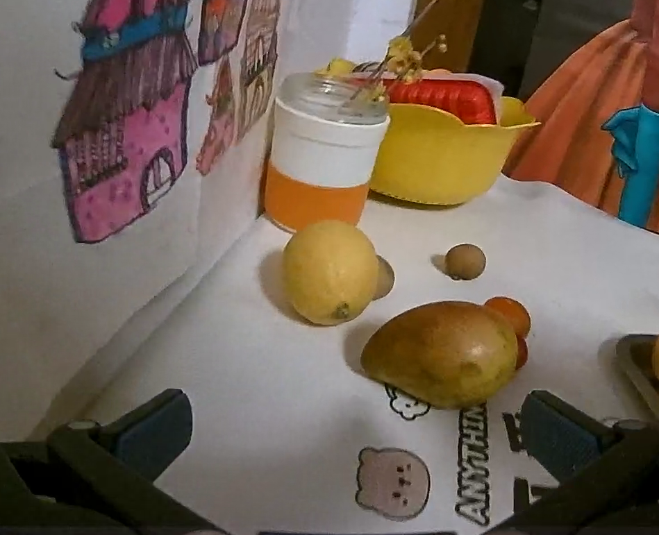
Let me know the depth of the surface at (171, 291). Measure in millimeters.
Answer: 266 mm
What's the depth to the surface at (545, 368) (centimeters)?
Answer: 29.1 cm
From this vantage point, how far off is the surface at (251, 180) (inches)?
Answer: 14.3 in
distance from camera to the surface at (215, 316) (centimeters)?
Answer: 28.2 cm
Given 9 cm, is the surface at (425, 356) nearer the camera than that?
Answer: no
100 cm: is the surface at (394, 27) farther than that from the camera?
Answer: no
